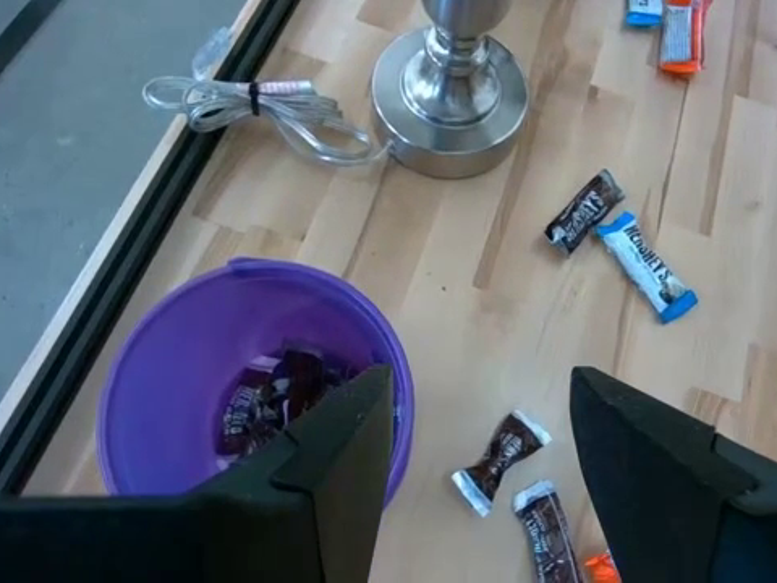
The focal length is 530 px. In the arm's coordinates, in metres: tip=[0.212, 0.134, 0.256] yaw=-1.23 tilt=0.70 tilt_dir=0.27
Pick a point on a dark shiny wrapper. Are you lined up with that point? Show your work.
Dark shiny wrapper: pixel (599, 195)
Where the gripper would land if it went straight down: (432, 458)
Gap right in the image ≈ 0.133 m
Gap up in the image ≈ 0.200 m
Image right, in the arm's axes = (cos(yaw), sin(yaw)) = (cos(-1.23), sin(-1.23)) = (0.334, -0.942)
Image up, in the arm's axes = (-sin(yaw), cos(yaw)) = (0.942, 0.334)
Move = gap right × image right + gap up × image up = 0.133 × (0.334, -0.942) + 0.200 × (0.942, 0.334) = (0.233, -0.058) m
Target = tip + move = (0.212, 0.134) + (0.233, -0.058) = (0.445, 0.076) m
Length of the move = √(0.233² + (-0.058)²) = 0.240 m
Lined up (within 0.02 m)? 0.240 ≥ 0.02, so no
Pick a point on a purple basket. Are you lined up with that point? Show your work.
Purple basket: pixel (264, 302)
Where the gripper would land if it went straight down: (432, 458)
Gap right in the image ≈ -0.100 m
Gap up in the image ≈ 0.082 m
Image right, in the arm's axes = (cos(yaw), sin(yaw)) = (cos(-1.23), sin(-1.23)) = (0.334, -0.942)
Image up, in the arm's axes = (-sin(yaw), cos(yaw)) = (0.942, 0.334)
Move = gap right × image right + gap up × image up = -0.100 × (0.334, -0.942) + 0.082 × (0.942, 0.334) = (0.044, 0.122) m
Target = tip + move = (0.212, 0.134) + (0.044, 0.122) = (0.256, 0.256) m
Length of the move = √(0.044² + 0.122²) = 0.130 m
Lined up (within 0.02 m)? 0.130 ≥ 0.02, so no
